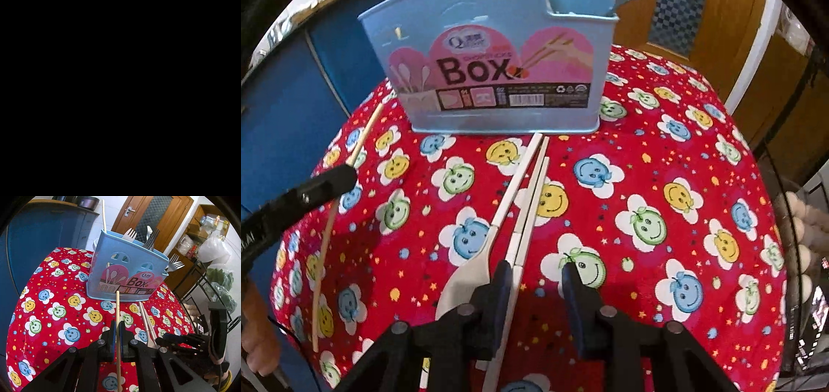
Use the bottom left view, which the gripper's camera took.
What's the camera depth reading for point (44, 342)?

Point (44, 342) is at a depth of 0.103 m.

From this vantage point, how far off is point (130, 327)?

The camera is separated from point (130, 327) by 0.196 m.

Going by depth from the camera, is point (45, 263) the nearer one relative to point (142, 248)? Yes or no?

no

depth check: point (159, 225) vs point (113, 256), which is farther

In terms of distance to the camera, between point (159, 225) and point (113, 256) the larger belongs to point (159, 225).

